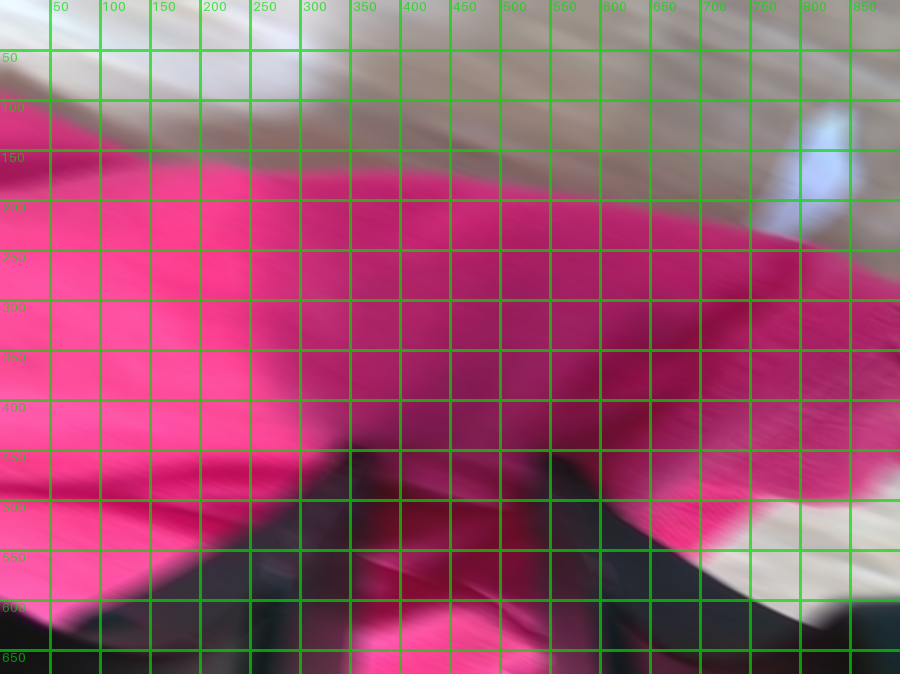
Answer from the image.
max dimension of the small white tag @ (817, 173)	0.019m.
